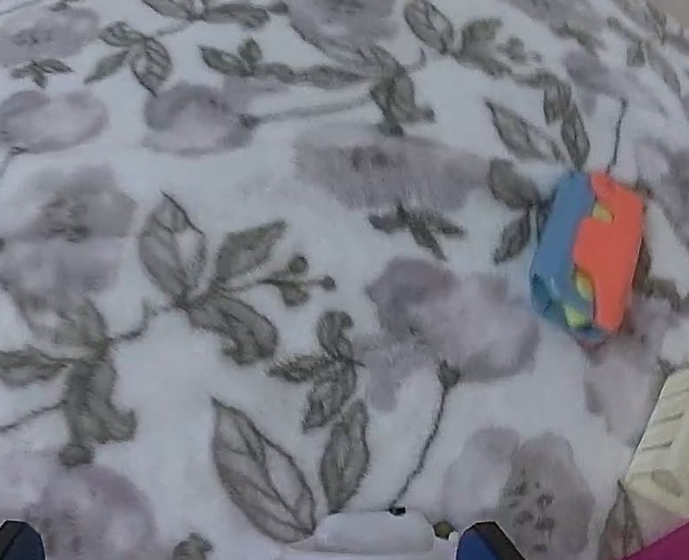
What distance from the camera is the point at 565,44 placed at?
282 millimetres

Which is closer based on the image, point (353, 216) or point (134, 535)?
point (134, 535)

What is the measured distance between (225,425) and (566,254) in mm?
142

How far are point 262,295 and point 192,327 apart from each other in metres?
0.03

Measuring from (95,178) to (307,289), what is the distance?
10.3 centimetres

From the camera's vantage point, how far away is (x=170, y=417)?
0.567 feet

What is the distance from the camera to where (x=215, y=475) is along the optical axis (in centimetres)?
16.6

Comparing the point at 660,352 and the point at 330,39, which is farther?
the point at 330,39

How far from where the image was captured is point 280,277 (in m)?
0.20

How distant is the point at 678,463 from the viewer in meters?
0.16

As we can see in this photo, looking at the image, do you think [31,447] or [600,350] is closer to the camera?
[31,447]

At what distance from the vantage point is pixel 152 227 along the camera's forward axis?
7.96 inches

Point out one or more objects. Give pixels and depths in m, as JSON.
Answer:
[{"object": "cream hair clip", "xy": [688, 448], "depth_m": 0.158}, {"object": "orange-and-blue block", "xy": [592, 255], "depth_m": 0.196}]

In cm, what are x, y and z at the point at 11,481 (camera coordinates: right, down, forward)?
(-11.8, 7.0, 15.6)

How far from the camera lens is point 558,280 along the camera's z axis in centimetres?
19.2

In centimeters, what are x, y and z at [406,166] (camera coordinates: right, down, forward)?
(2.6, -4.8, 22.0)

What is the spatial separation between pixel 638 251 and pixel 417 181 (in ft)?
0.33

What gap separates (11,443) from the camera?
0.530 ft
